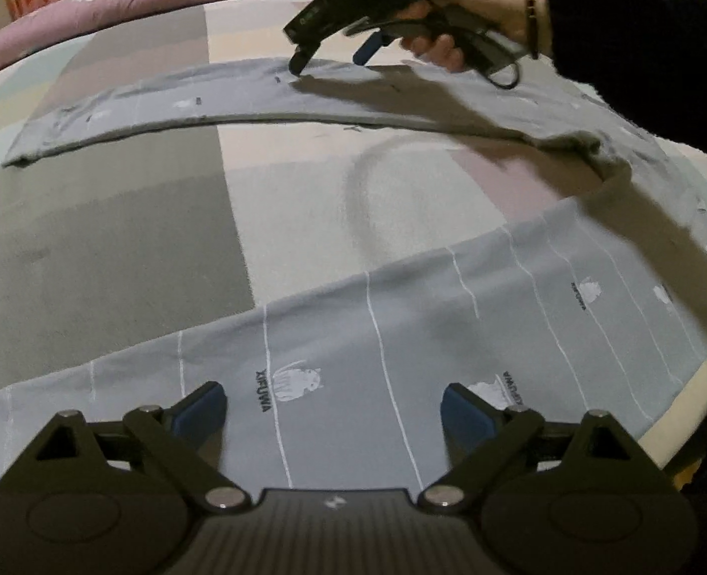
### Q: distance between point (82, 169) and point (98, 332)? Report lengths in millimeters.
164 mm

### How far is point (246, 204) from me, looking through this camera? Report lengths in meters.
0.220 m

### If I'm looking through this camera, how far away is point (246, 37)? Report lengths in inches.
16.8 in

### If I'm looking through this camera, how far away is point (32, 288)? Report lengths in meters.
0.165 m

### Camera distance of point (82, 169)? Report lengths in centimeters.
23.0 cm

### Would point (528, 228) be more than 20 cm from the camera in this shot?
yes

